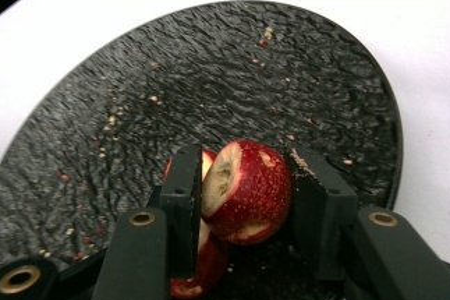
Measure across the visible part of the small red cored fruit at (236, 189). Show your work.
Actual size: about 2.5 cm
Edges: (205, 179), (289, 207)
Apparent size = sqrt((289 - 205)^2 + (207 - 179)^2) = 89 px
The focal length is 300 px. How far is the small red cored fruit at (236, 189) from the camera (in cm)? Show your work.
Depth = focal length * actual size / apparent size = 300 * 2.5 / 89 = 8.4 cm
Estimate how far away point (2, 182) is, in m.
0.17
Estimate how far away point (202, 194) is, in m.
0.09
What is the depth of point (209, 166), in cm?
9.7
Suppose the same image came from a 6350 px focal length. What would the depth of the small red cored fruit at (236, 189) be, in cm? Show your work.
Depth = focal length * actual size / apparent size = 6350 * 2.5 / 89 = 178.4 cm
